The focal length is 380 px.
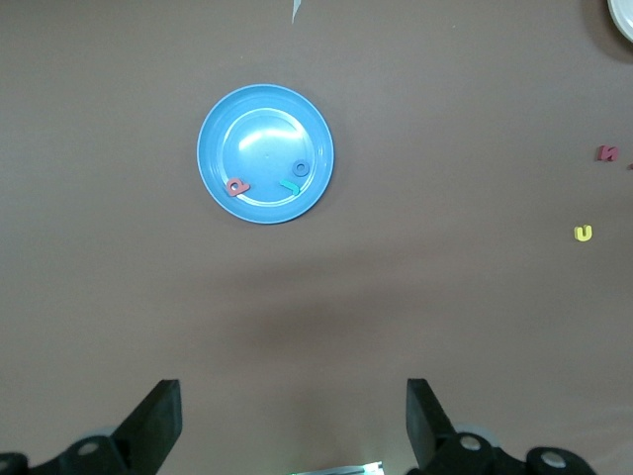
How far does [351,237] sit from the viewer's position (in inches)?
23.58

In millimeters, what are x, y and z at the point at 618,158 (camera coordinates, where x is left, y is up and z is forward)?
(-466, 129, 592)

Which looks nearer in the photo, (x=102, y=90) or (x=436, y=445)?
(x=436, y=445)

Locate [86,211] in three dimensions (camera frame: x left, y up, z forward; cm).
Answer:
(35.6, 4.7, 58.1)

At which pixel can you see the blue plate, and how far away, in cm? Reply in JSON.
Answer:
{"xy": [259, 124], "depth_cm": 56.2}

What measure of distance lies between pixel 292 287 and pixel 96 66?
43.2cm

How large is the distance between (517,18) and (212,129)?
472mm

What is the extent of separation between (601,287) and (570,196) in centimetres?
16.4

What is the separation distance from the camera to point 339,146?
0.576m

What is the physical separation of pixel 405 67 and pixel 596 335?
1.778ft

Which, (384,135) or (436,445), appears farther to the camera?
(384,135)

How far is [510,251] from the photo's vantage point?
61.0 cm

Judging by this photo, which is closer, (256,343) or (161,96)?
(161,96)

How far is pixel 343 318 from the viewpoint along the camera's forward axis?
62.0 cm

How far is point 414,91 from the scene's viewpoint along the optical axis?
566 mm

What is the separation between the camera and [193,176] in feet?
1.894

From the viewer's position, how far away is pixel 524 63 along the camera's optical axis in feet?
1.849

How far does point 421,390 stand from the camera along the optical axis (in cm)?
13.6
